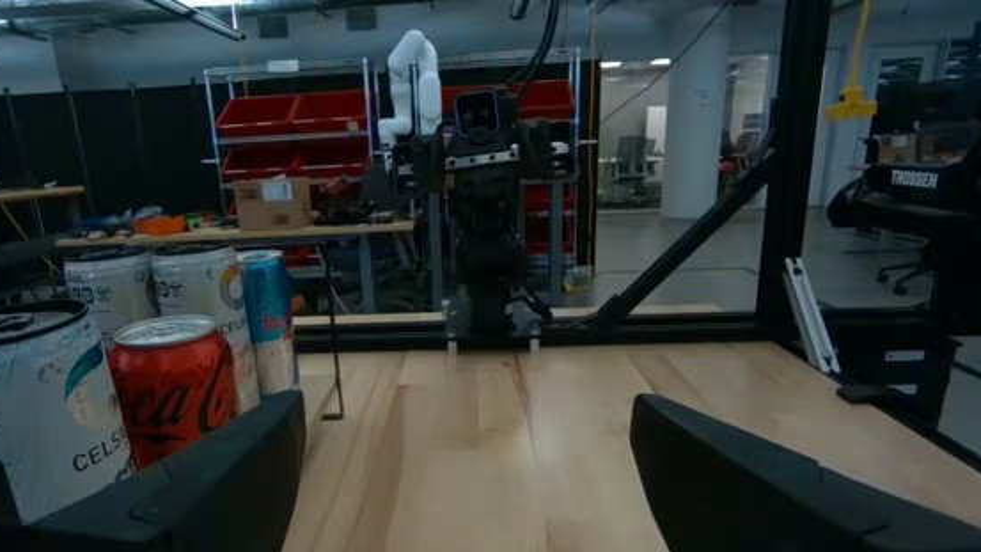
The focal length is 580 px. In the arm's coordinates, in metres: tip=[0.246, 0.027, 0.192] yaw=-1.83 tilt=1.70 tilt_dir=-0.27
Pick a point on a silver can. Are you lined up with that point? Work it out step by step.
Silver can: pixel (20, 362)
Where the gripper would land if it went straight down: below the image
Error right in the image ≈ -0.160 m
Error up in the image ≈ 0.095 m
Image right, in the arm's axes = (cos(yaw), sin(yaw)) = (cos(-1.83), sin(-1.83)) = (-0.256, -0.967)
Image up, in the arm's axes = (-sin(yaw), cos(yaw)) = (0.967, -0.256)
Move = error right * image right + error up * image up = -0.160 * (-0.256, -0.967) + 0.095 * (0.967, -0.256) = (0.133, 0.130) m
Goal = tip + move = (0.246, 0.027) + (0.133, 0.130) = (0.379, 0.157) m
Distance to move = sqrt(0.133^2 + 0.130^2) = 0.186 m
Lined up (within 0.02 m)? 0.186 >= 0.02, so no
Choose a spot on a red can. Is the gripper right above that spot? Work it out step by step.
Red can: pixel (172, 361)
Where the gripper would land if it went straight down: below the image
Error right in the image ≈ -0.145 m
Error up in the image ≈ 0.182 m
Image right, in the arm's axes = (cos(yaw), sin(yaw)) = (cos(-1.83), sin(-1.83)) = (-0.256, -0.967)
Image up, in the arm's axes = (-sin(yaw), cos(yaw)) = (0.967, -0.256)
Move = error right * image right + error up * image up = -0.145 * (-0.256, -0.967) + 0.182 * (0.967, -0.256) = (0.213, 0.094) m
Goal = tip + move = (0.246, 0.027) + (0.213, 0.094) = (0.459, 0.121) m
Distance to move = sqrt(0.213^2 + 0.094^2) = 0.233 m
Lined up (within 0.02 m)? 0.233 >= 0.02, so no
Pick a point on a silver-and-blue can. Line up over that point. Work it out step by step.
Silver-and-blue can: pixel (268, 293)
Where the gripper would land if it went straight down: below the image
Error right in the image ≈ -0.145 m
Error up in the image ≈ 0.362 m
Image right, in the arm's axes = (cos(yaw), sin(yaw)) = (cos(-1.83), sin(-1.83)) = (-0.256, -0.967)
Image up, in the arm's axes = (-sin(yaw), cos(yaw)) = (0.967, -0.256)
Move = error right * image right + error up * image up = -0.145 * (-0.256, -0.967) + 0.362 * (0.967, -0.256) = (0.387, 0.048) m
Goal = tip + move = (0.246, 0.027) + (0.387, 0.048) = (0.633, 0.075) m
Distance to move = sqrt(0.387^2 + 0.048^2) = 0.390 m
Lined up already (within 0.02 m)? 0.390 >= 0.02, so no
